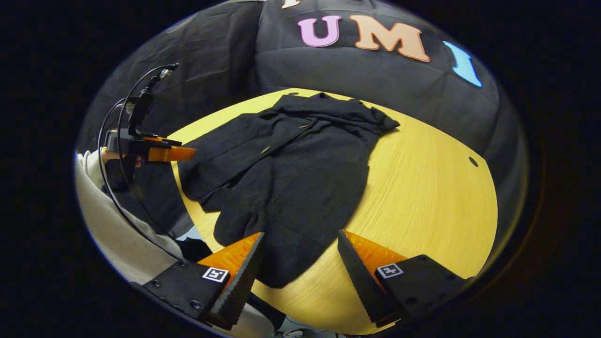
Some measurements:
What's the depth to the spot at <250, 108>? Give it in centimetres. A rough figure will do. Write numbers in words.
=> fifty centimetres
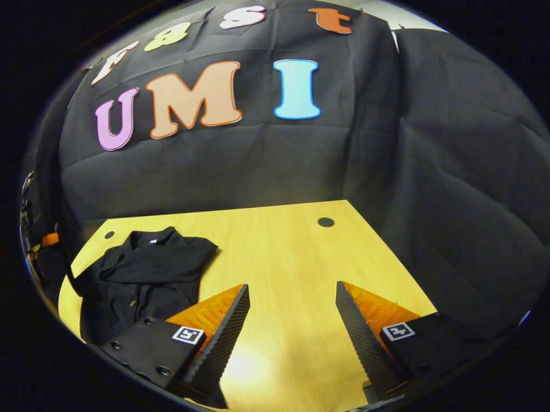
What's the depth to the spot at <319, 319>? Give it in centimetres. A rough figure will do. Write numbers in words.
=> thirty-one centimetres
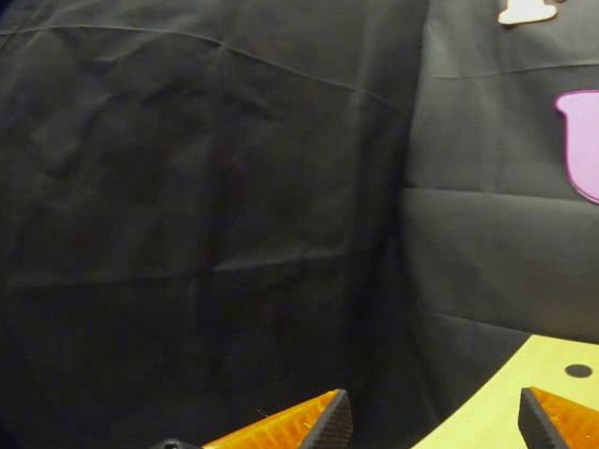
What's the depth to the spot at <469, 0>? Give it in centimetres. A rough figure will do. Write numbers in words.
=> seventy-seven centimetres
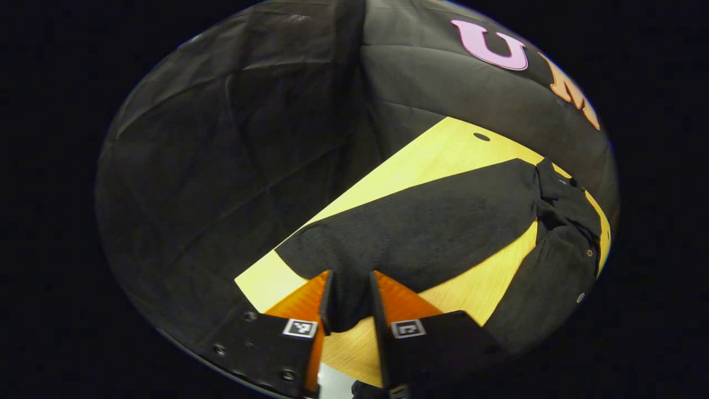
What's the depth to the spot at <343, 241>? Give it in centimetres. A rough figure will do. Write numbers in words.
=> sixteen centimetres
